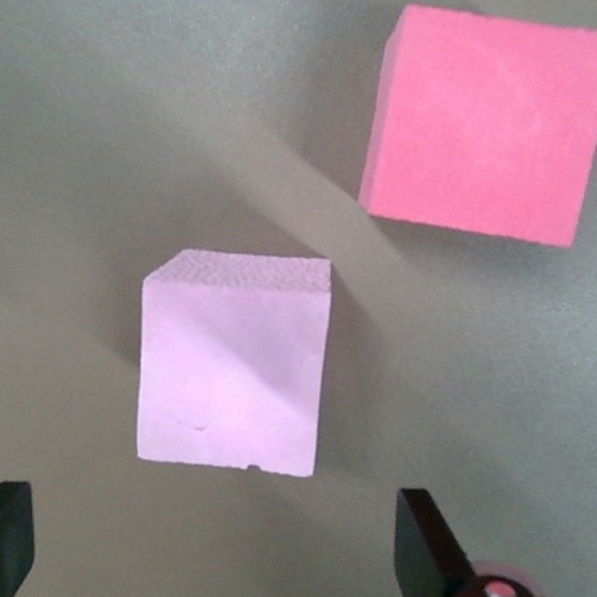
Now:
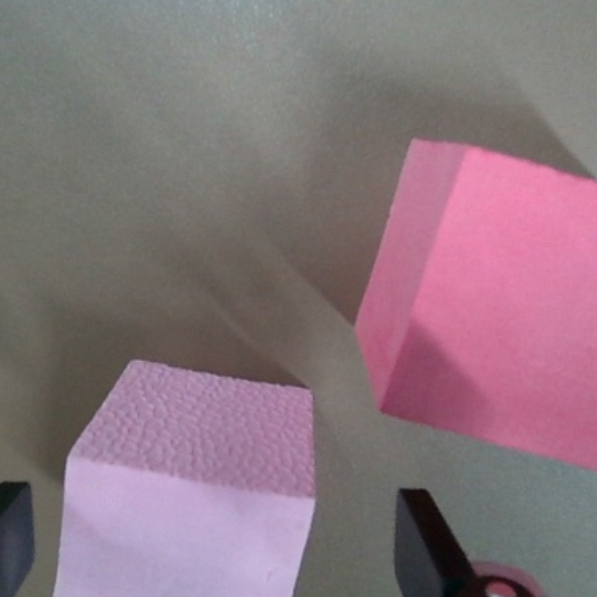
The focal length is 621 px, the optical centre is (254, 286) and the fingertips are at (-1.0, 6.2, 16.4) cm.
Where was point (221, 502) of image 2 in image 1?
[260, 304]
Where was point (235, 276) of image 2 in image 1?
[260, 173]
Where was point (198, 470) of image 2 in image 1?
[241, 285]
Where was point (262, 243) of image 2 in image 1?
[279, 148]
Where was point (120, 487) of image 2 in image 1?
[184, 301]
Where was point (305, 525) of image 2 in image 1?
[325, 317]
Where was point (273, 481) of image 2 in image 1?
[298, 288]
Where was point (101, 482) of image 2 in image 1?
[170, 298]
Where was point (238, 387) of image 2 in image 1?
[270, 259]
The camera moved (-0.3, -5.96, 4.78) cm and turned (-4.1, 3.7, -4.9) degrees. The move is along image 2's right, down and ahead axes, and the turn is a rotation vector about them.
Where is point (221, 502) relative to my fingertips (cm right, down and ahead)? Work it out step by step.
Same point in image 1: (260, 304)
Lens distortion: small
Without the rotation = (260, 304) rotated by (4.1, -3.7, 4.9) degrees = (220, 258)
Shift in y = 258 − 502 = -244 px
Pixels from centre = 258 − 286 = -28 px
Depth = (focal length × move down − pixels from centre × move ahead) / shift = (621 × (-5.96) − (-28) × 4.78) / (-244) = (-3701.16 − (-133.84)) / (-244) = -3567.32 / (-244) = 14.6 cm
Right of the camera = (x − centre x) × depth / focal length = (221 − 254) × 14.6 / 621 = -0.8 cm
Down from the camera = (y − centre y) × depth / focal length = (502 − 286) × 14.6 / 621 = 5.1 cm
From the fingertips = (right, down, depth) − fingertips = (-0.8, 5.1, 14.6) − (-1.0, 6.2, 16.4) = (0.2, -1.1, -1.8) cm
Between the fingers? maybe
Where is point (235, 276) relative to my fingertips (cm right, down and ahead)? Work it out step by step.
Same point in image 1: (260, 173)
Lens distortion: small
Without the rotation = (260, 173) rotated by (4.1, -3.7, 4.9) degrees = (231, 126)
Shift in y = 126 − 276 = -150 px
Pixels from centre = 126 − 286 = -160 px
Depth = (focal length × move down − pixels from centre × move ahead) / shift = (621 × (-5.96) − (-160) × 4.78) / (-150) = (-3701.16 − (-764.8)) / (-150) = -2936.36 / (-150) = 19.6 cm
Right of the camera = (x − centre x) × depth / focal length = (235 − 254) × 19.6 / 621 = -0.6 cm
Down from the camera = (y − centre y) × depth / focal length = (276 − 286) × 19.6 / 621 = -0.3 cm
From the fingertips = (right, down, depth) − fingertips = (-0.6, -0.3, 19.6) − (-1.0, 6.2, 16.4) = (0.4, -6.5, 3.2) cm
Between the fingers? no
